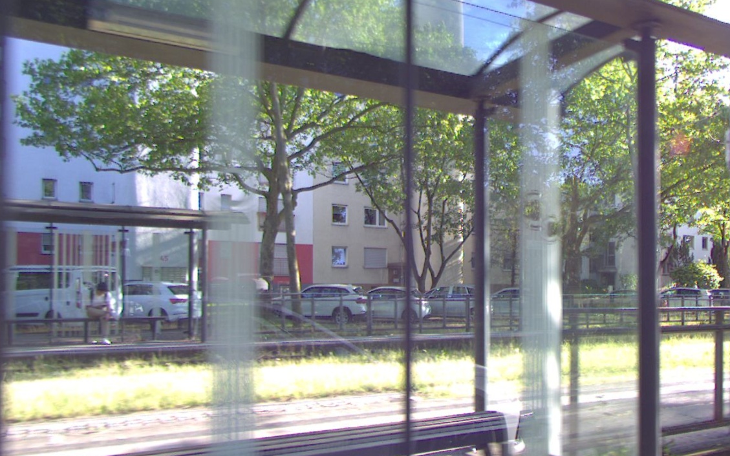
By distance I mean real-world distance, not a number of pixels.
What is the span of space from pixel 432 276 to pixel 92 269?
80.9 ft

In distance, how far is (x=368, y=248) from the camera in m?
45.2

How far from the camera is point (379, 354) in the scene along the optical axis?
481 inches

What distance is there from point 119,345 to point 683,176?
2540 cm

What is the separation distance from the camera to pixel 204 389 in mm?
8026

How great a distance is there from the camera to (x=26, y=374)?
973 cm

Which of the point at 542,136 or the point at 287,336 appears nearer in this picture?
the point at 542,136

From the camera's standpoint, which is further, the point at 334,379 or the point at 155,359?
the point at 155,359

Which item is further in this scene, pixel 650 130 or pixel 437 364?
pixel 437 364

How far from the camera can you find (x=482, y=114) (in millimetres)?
4267

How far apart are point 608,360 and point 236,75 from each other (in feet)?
32.9

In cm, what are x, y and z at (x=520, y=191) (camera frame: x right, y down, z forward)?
(68, -15, 276)

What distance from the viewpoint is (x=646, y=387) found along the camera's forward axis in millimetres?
2938

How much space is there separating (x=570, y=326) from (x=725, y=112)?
7.84ft

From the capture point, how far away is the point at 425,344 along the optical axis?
1320 centimetres

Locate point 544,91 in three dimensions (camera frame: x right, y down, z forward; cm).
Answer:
(85, -61, 297)

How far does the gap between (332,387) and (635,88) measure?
20.2ft

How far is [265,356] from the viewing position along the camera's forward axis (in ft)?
37.7

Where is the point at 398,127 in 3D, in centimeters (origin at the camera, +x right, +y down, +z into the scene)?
(12, -34, 230)

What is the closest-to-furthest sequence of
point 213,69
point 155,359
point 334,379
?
point 213,69, point 334,379, point 155,359

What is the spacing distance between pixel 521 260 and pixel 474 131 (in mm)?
1821

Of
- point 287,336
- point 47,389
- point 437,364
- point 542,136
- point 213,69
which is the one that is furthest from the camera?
point 287,336

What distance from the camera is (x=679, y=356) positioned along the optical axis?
37.9ft
